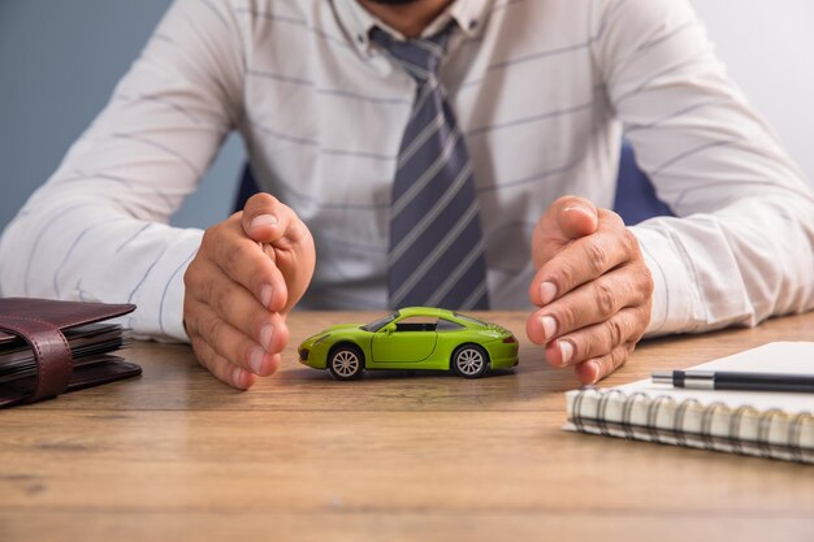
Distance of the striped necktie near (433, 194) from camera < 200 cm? yes
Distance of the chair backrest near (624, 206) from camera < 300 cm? yes
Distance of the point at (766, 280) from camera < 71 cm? no
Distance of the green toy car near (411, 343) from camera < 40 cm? no
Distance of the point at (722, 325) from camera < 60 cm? no
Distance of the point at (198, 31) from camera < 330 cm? yes
